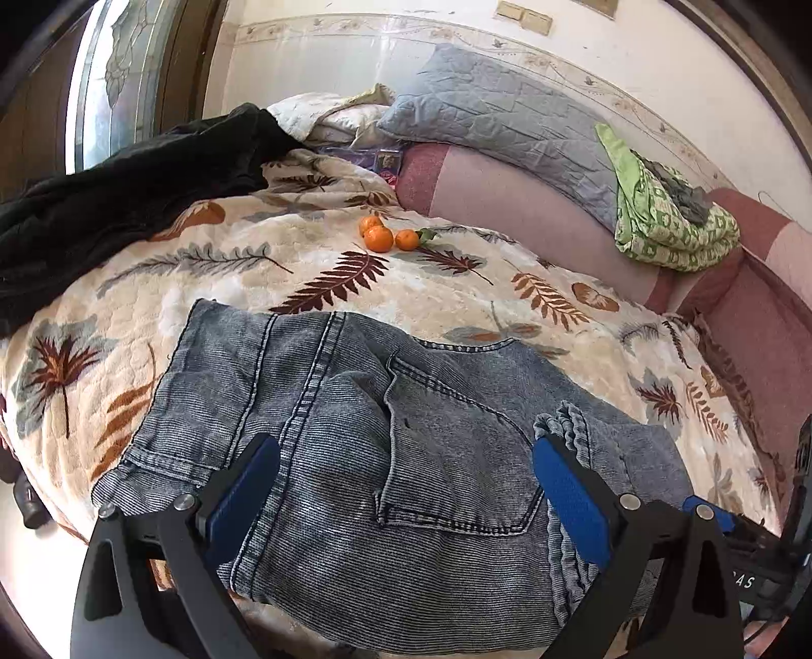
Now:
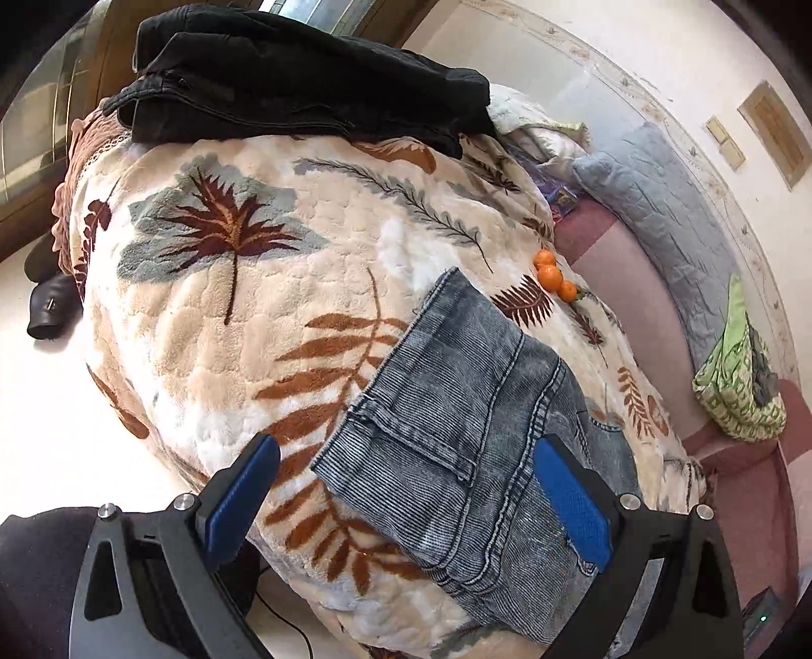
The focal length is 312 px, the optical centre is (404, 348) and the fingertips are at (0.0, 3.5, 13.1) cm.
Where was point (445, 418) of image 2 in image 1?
[185, 436]
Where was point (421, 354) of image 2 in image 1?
[169, 391]
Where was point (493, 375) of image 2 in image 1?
[242, 375]
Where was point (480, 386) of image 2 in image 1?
[234, 391]
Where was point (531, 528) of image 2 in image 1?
[318, 518]
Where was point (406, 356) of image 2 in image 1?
[161, 398]
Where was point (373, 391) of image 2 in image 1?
[134, 439]
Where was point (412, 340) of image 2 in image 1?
[163, 384]
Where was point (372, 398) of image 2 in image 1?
[132, 444]
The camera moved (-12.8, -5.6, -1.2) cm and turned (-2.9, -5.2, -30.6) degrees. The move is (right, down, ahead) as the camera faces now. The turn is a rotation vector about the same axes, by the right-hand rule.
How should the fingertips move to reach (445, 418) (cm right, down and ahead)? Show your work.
In image 1: (185, 436)
Lens distortion: too large to triangulate
Estimated depth: about 15.0 cm
Right of the camera = (x - centre x) * depth / focal length = (445 - 404) * 15.0 / 312 = 2.0 cm
Down from the camera = (y - centre y) * depth / focal length = (418 - 348) * 15.0 / 312 = 3.4 cm
From the fingertips = (right, down, depth) - fingertips = (2.0, 3.4, 15.0) - (0.0, 3.5, 13.1) = (2.0, -0.1, 1.9) cm
Is that point where the fingertips would close? no
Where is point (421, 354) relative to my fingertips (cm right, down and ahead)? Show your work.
In image 1: (169, 391)
Lens distortion: too large to triangulate
Estimated depth: about 16.9 cm
Right of the camera = (x - centre x) * depth / focal length = (421 - 404) * 16.9 / 312 = 0.9 cm
Down from the camera = (y - centre y) * depth / focal length = (354 - 348) * 16.9 / 312 = 0.3 cm
From the fingertips = (right, down, depth) - fingertips = (0.9, 0.3, 16.9) - (0.0, 3.5, 13.1) = (0.9, -3.2, 3.8) cm
Is that point where the fingertips would close? no
